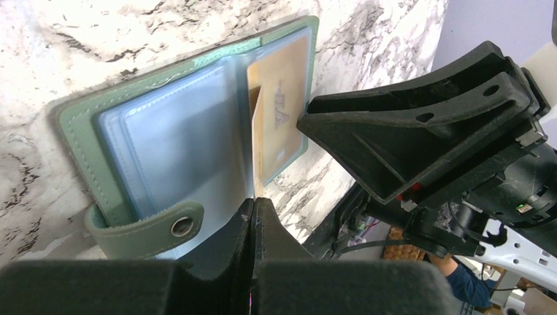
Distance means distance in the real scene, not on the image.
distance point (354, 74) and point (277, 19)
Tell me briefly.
Looks like 13.8 cm.
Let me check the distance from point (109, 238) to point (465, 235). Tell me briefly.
Roughly 38.8 cm in a straight line.
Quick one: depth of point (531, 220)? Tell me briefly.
Looks like 20.0 cm.
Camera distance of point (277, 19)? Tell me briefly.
Estimated at 18.1 cm.
